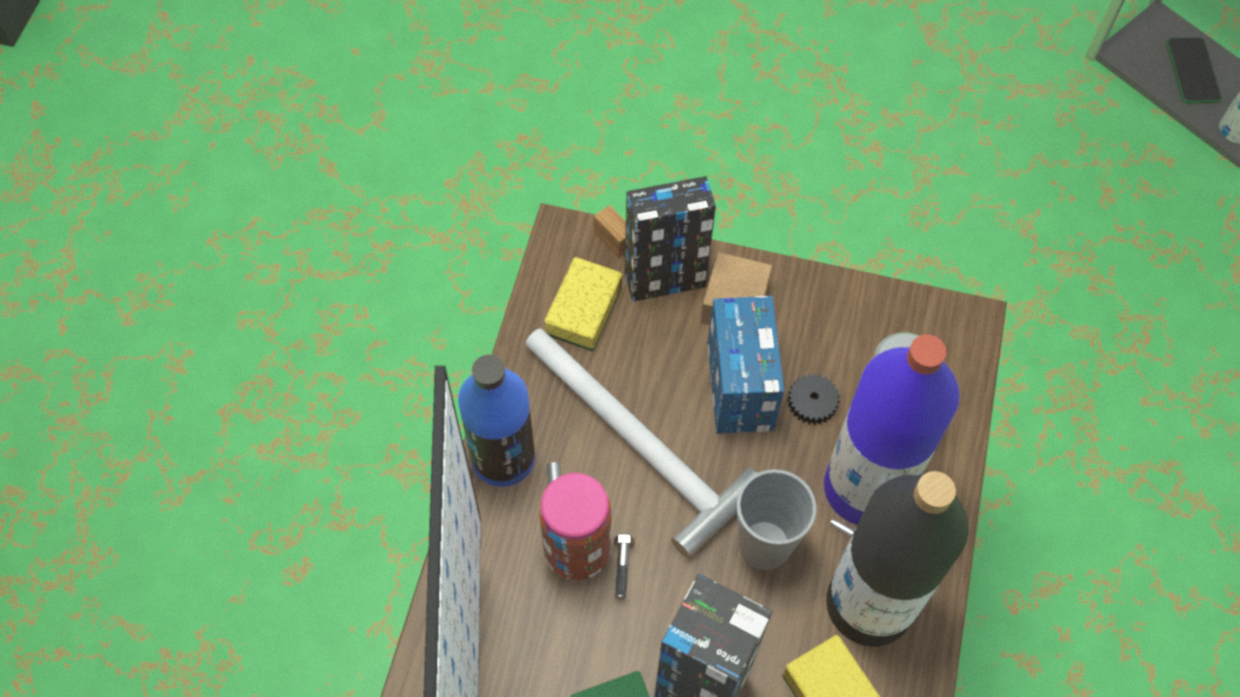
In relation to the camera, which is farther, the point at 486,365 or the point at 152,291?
the point at 152,291

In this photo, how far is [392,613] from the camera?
2.047m

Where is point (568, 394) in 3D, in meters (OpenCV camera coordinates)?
(-0.056, 0.049, 1.474)

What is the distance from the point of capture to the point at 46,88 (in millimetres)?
2487

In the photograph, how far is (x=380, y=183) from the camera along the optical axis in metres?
2.399

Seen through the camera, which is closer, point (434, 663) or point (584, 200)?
point (434, 663)

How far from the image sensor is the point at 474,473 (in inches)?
56.35

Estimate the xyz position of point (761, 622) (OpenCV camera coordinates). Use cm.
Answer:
(11.7, 22.6, 113.1)

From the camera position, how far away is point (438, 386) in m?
1.005

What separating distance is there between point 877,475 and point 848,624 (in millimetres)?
152

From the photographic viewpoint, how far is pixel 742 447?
1448 mm

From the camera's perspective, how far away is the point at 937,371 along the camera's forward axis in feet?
3.812

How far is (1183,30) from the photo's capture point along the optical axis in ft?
8.373

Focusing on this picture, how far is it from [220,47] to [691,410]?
1478 millimetres

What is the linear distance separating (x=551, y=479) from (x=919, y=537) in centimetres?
43.0

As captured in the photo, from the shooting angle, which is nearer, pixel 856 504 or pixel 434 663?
pixel 434 663

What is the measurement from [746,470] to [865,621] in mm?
206
